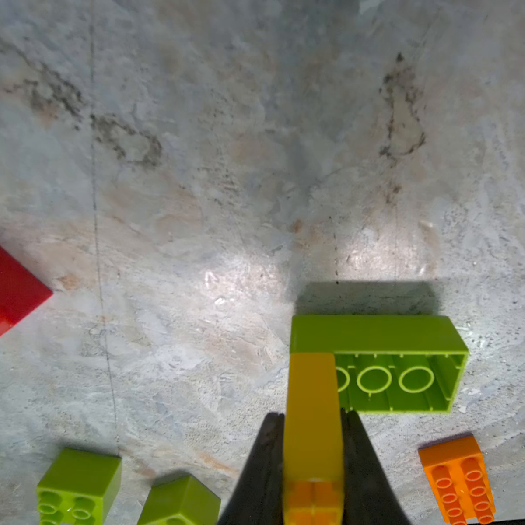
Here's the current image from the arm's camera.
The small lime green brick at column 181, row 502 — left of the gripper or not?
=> Yes
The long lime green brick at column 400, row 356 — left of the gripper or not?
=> No
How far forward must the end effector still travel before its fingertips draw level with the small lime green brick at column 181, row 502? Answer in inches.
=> 1.1
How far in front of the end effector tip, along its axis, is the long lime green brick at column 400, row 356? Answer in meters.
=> 0.023
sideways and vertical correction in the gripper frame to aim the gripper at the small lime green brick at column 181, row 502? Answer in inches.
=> left 2.8 / down 4.0
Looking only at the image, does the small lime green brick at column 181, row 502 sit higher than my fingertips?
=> No
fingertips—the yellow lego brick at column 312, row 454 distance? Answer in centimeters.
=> 2.5
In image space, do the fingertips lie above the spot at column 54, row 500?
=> Yes
